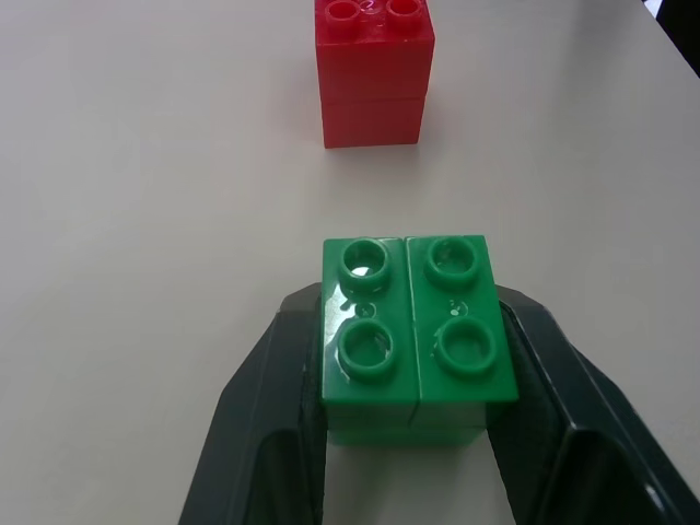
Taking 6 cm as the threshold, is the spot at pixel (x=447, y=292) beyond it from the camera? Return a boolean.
True
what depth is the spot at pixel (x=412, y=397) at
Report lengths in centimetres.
6.8 cm
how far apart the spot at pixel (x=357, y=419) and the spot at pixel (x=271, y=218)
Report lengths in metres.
0.068 m
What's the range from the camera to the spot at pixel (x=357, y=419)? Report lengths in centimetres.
7.6 cm
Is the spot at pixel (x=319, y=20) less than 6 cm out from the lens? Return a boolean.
False
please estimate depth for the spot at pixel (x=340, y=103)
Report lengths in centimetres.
12.8 cm
